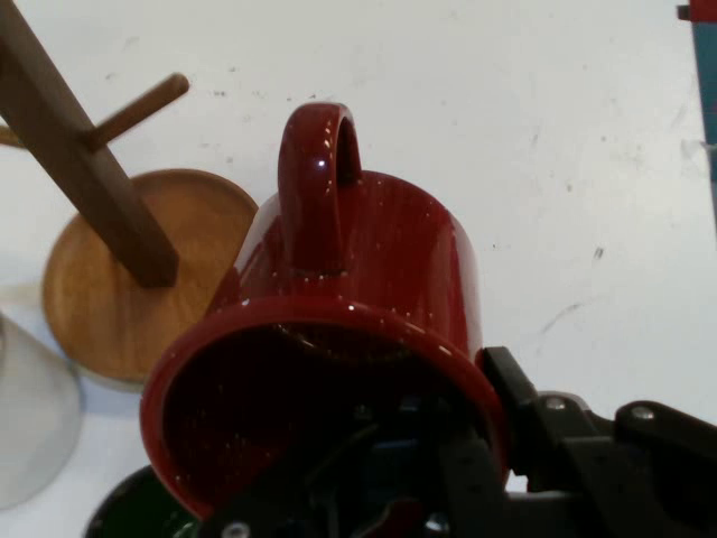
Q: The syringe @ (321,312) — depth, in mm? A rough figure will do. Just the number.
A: Syringe not visible.
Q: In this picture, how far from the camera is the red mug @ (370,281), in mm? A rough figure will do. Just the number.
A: 141
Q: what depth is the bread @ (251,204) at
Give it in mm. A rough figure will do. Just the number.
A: Can't see any bread.
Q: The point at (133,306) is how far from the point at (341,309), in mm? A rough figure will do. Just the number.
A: 321
